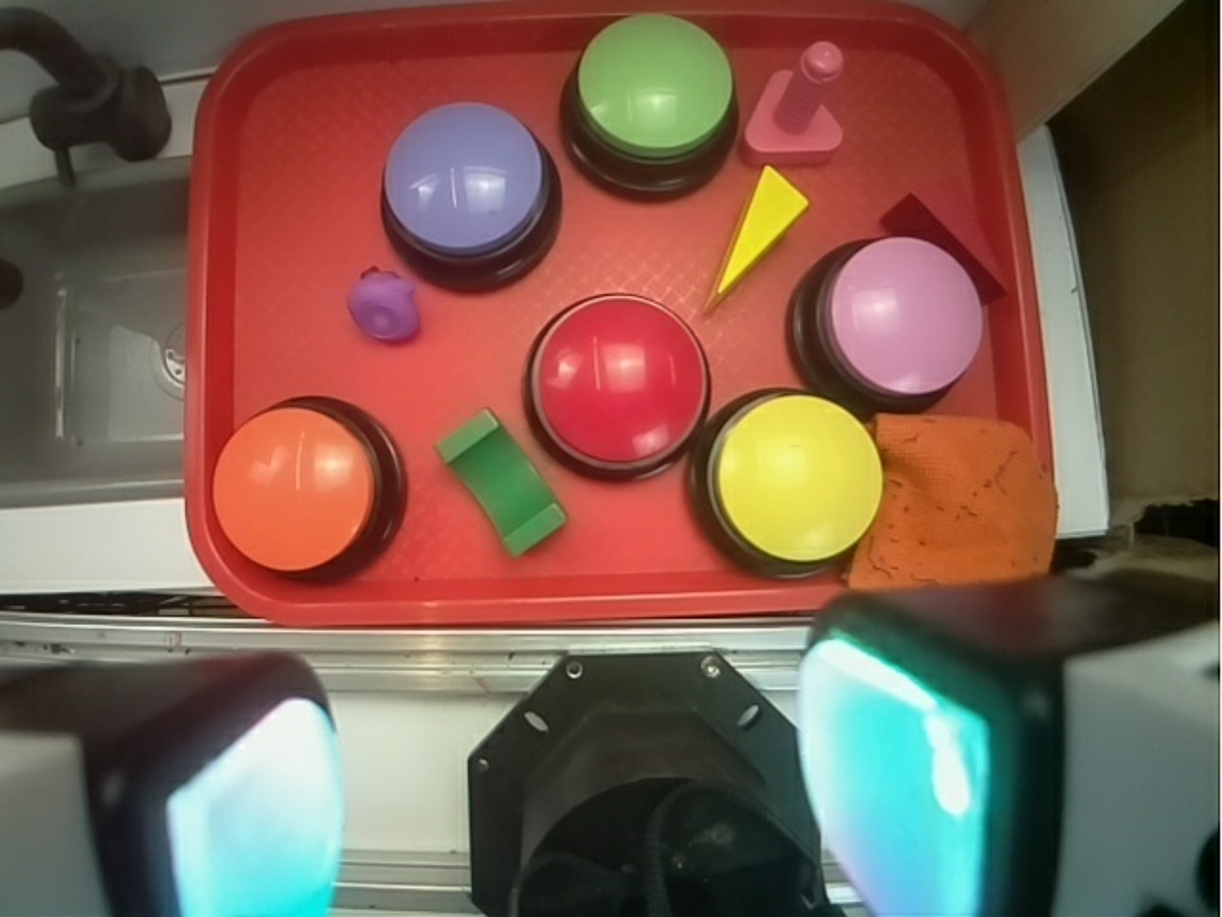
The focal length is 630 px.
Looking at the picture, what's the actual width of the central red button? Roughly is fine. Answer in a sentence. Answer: The span of the central red button from edge to edge is 3 inches.
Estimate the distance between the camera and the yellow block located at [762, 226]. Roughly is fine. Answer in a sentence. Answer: The yellow block located at [762, 226] is at a depth of 11 inches.
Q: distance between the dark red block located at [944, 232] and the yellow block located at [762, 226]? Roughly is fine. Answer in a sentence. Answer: The estimated distance from the yellow block located at [762, 226] to the dark red block located at [944, 232] is 3 inches.
